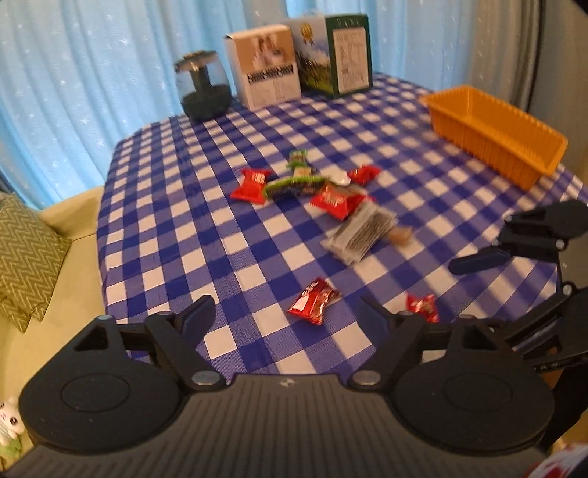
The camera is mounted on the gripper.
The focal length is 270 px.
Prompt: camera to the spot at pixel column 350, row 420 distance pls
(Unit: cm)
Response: 4.6 centimeters from the camera.

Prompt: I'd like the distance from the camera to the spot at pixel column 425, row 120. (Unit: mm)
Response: The camera is 476 millimeters from the spot at pixel column 425, row 120.

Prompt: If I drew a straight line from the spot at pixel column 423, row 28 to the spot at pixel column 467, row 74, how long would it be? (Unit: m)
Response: The distance is about 0.403 meters.

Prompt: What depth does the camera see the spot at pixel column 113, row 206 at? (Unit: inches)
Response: Close to 16.3 inches.

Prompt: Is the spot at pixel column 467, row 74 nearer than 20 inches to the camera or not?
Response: No

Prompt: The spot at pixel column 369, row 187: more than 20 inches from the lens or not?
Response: No

